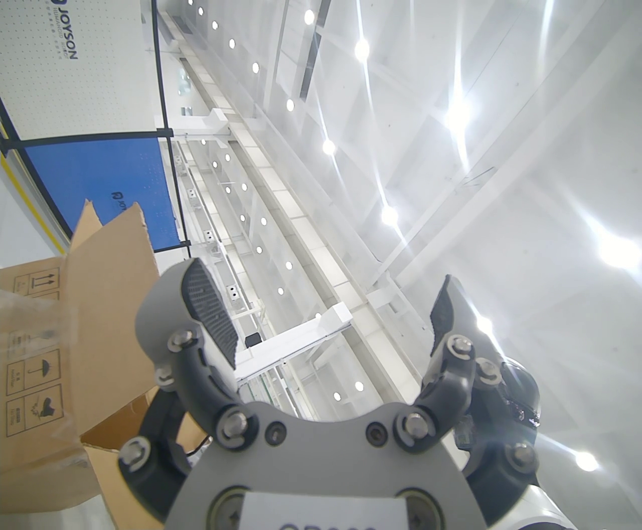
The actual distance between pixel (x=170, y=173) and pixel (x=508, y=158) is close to 327 cm.
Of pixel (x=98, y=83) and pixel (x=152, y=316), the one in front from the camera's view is pixel (x=152, y=316).
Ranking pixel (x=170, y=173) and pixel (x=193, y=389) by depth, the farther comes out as pixel (x=170, y=173).
